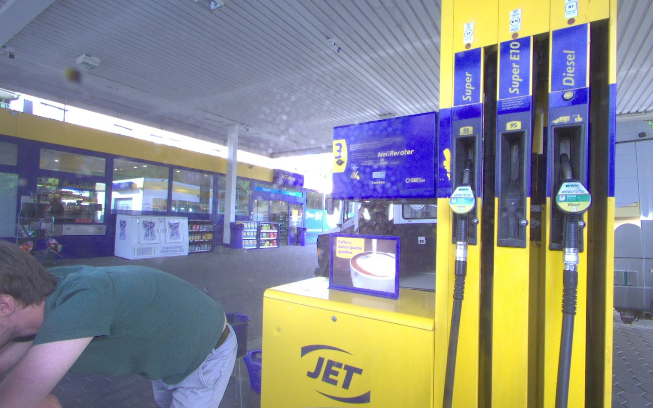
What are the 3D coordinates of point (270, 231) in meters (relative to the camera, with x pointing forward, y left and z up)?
(14.73, 2.48, -0.89)

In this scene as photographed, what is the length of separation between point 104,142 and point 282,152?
28.7 ft

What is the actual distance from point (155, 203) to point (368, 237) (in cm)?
1301

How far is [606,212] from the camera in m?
1.04

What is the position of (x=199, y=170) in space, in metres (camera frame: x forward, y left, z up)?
(12.25, 4.69, 1.39)

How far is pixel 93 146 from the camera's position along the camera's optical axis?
9260 millimetres

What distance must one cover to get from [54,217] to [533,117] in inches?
410

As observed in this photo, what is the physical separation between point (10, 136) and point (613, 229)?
433 inches

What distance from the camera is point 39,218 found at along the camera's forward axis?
25.0ft

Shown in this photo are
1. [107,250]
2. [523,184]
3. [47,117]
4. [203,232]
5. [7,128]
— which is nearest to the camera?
[523,184]

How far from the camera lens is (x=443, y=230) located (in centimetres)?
155

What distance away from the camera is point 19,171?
807 centimetres

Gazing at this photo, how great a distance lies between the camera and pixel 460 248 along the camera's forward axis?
16.4ft

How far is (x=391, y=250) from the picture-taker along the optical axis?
233 inches

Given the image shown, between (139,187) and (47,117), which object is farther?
(139,187)

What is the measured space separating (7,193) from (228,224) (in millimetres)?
6024

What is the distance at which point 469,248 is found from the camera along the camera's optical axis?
4936 millimetres

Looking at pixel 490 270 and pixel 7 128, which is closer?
pixel 490 270

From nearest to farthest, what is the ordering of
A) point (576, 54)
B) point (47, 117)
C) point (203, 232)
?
1. point (576, 54)
2. point (47, 117)
3. point (203, 232)

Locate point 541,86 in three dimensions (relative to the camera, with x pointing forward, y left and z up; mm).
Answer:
(1227, -788, 436)

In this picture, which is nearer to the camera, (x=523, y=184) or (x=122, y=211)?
(x=523, y=184)

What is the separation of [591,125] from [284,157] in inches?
656

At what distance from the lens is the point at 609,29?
1.01 m
